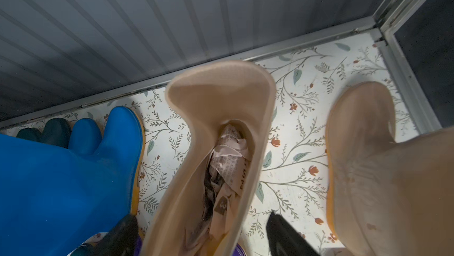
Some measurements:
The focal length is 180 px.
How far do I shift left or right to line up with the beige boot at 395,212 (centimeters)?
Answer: Right 17.0 cm
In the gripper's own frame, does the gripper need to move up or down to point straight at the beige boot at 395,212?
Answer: Down
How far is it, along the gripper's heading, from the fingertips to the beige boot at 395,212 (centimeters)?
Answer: Around 4.7 cm
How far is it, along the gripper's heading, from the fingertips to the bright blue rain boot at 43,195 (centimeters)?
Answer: Around 9.5 cm
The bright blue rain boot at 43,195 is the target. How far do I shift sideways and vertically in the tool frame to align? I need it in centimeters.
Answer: Left 20.2 cm, down 8.4 cm
